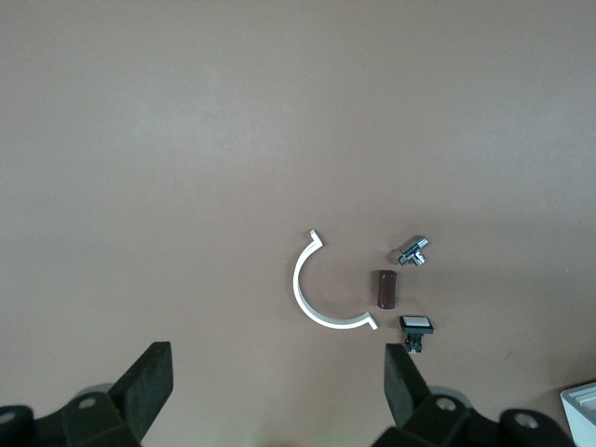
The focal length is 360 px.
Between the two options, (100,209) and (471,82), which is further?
(100,209)

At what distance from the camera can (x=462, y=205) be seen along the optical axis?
23.48 inches

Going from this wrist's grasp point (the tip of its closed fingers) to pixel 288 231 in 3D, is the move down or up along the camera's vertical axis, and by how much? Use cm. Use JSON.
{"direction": "up", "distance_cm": 5.6}

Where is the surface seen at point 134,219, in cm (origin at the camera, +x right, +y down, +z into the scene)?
(-29.1, -1.4, 62.9)

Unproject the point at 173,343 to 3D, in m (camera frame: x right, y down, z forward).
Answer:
(-0.235, 0.214, 0.663)

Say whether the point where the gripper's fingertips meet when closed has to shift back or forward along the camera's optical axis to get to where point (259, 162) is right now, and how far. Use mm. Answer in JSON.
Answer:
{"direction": "forward", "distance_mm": 437}

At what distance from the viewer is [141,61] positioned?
0.584 m

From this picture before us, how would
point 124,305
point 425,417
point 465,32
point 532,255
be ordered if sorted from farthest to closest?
point 124,305 > point 532,255 > point 465,32 > point 425,417

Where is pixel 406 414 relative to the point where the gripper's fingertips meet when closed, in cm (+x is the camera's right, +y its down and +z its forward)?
(4.6, 0.1, -4.3)

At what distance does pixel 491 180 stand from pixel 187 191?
506 mm

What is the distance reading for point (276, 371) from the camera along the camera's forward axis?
2.172 ft

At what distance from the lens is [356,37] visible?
0.562m

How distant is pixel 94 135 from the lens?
60.8 centimetres

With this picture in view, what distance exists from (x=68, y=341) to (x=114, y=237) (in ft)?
0.744

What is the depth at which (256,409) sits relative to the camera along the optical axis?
0.677 metres

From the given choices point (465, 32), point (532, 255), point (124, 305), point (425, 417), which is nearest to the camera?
point (425, 417)

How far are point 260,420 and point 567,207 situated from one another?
65.9 centimetres

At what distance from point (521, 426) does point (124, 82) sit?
67.4cm

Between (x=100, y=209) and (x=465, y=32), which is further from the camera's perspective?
(x=100, y=209)

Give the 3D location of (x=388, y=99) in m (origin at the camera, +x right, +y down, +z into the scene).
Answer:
(0.140, -0.205, 0.575)

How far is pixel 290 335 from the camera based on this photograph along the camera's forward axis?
64.9 centimetres

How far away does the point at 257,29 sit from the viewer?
56.8 cm

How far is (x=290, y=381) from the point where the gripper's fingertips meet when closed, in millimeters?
547

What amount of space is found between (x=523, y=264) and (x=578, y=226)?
0.345 ft

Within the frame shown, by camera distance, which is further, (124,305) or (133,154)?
(124,305)

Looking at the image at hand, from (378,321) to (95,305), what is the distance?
51.6 centimetres

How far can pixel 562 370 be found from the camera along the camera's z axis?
634 mm
